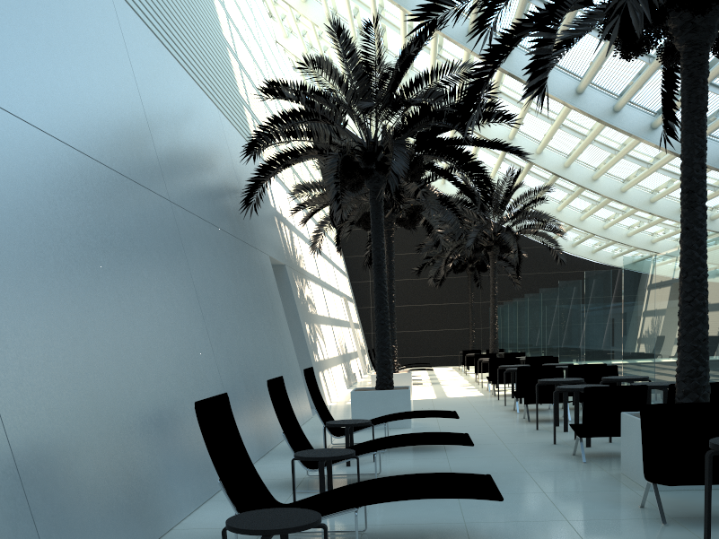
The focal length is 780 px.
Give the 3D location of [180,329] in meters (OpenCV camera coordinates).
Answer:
(-1.89, 0.63, 8.33)

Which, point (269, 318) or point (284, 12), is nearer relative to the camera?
point (269, 318)

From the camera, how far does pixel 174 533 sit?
6.12m

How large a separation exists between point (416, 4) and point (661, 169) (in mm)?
8032

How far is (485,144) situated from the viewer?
13678 millimetres

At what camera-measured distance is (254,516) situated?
4414mm

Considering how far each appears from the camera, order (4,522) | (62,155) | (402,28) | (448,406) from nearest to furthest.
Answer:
1. (4,522)
2. (62,155)
3. (448,406)
4. (402,28)

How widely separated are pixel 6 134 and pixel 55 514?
2.71 m

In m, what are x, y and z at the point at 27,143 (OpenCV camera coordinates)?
(-2.41, -0.89, 6.00)

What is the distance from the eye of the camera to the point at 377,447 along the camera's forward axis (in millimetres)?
7789

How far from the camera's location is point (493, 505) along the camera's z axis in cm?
670

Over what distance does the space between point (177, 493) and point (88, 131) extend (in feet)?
11.0

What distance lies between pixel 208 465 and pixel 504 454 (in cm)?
386

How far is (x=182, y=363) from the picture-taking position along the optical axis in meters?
8.01

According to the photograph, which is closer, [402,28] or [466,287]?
[402,28]

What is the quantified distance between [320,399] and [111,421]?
5362mm

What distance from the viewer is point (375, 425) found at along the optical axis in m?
10.2

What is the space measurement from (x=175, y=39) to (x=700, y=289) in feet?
28.4

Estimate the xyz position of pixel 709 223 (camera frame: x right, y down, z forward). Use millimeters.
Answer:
(10805, -1348, 25099)

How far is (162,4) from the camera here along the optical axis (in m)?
12.5

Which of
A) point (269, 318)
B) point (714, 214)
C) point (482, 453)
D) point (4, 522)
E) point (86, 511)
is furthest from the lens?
point (714, 214)

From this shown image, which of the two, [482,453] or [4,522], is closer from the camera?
[4,522]

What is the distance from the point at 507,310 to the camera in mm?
29728
